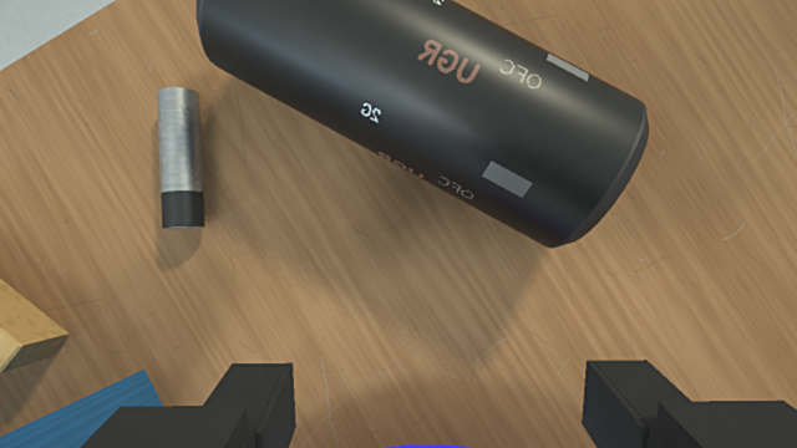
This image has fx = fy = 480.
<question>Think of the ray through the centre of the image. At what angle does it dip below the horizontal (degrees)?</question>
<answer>87°.</answer>
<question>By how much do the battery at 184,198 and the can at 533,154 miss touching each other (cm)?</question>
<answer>1.6 centimeters.</answer>
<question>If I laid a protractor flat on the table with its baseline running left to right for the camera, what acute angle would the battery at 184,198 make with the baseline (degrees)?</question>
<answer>86°.</answer>
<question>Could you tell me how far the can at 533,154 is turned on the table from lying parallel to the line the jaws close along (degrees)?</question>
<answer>29°.</answer>
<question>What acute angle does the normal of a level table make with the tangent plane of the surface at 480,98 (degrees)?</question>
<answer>81°.</answer>
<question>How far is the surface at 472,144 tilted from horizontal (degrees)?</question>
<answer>34°.</answer>
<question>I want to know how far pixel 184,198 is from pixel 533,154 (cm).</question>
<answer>11.8 centimeters.</answer>
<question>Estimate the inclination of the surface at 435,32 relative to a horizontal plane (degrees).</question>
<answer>14°.</answer>
